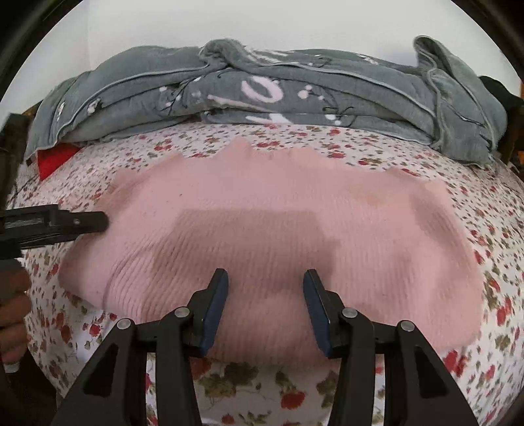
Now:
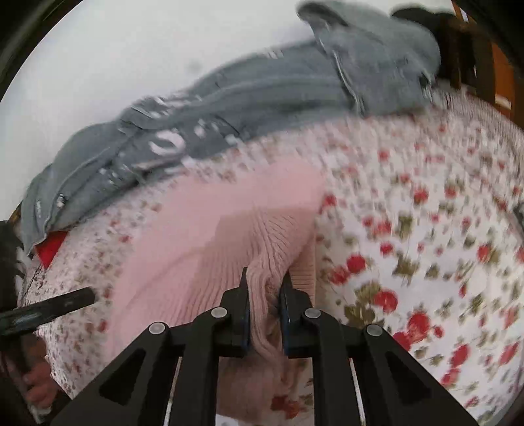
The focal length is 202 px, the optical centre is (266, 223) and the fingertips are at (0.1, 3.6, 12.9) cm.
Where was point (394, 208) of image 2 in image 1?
[482, 230]
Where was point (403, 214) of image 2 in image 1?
[487, 236]
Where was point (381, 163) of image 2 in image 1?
[463, 195]
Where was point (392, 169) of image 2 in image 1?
[472, 203]
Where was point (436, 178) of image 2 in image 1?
[497, 222]
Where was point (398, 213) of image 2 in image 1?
[485, 234]
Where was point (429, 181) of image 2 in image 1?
[494, 223]
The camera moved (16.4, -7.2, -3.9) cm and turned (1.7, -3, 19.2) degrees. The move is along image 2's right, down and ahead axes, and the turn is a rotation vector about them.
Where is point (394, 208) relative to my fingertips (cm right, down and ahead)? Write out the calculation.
Match in image 1: (482, 230)
Lens distortion: too large to triangulate
Depth ≈ 18.1 cm
Right of the camera ≈ 13.5 cm
Down from the camera ≈ -1.5 cm
From the fingertips = (right, down, depth) - fingertips = (13.5, -1.5, 18.1) - (0.1, 3.6, 12.9) = (13.4, -5.1, 5.2) cm
Between the fingers? no
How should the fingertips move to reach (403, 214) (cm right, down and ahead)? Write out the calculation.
Match in image 1: (487, 236)
Lens distortion: too large to triangulate
Depth ≈ 17.2 cm
Right of the camera ≈ 14.0 cm
Down from the camera ≈ -0.9 cm
From the fingertips = (right, down, depth) - fingertips = (14.0, -0.9, 17.2) - (0.1, 3.6, 12.9) = (13.9, -4.5, 4.3) cm
Between the fingers? no
